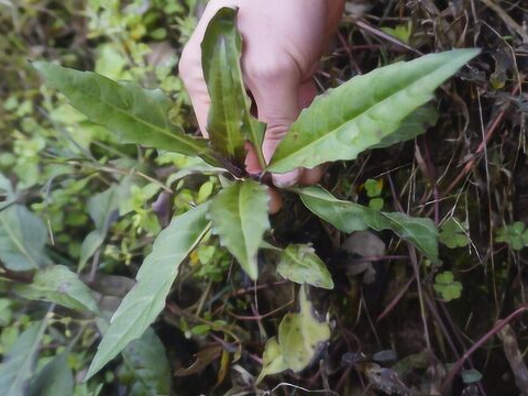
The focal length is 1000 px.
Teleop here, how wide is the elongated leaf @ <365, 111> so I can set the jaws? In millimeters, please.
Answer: The elongated leaf @ <365, 111>: about 30 millimetres.
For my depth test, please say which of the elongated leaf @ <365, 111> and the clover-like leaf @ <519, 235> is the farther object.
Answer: The clover-like leaf is deeper.
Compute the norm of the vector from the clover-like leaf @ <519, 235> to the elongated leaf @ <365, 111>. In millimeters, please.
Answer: Best guess: 162 millimetres.
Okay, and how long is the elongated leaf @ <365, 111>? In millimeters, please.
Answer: 107 millimetres, roughly.
